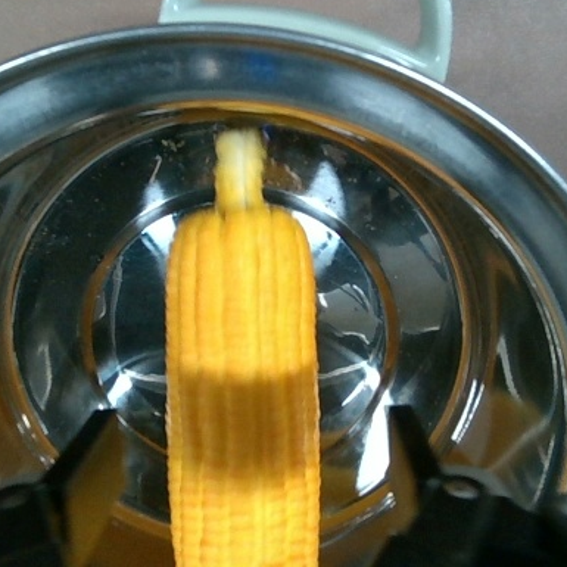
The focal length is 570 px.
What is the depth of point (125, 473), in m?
0.21
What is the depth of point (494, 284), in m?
0.17
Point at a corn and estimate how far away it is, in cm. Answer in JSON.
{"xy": [242, 413], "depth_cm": 16.1}
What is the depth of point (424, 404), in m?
0.20
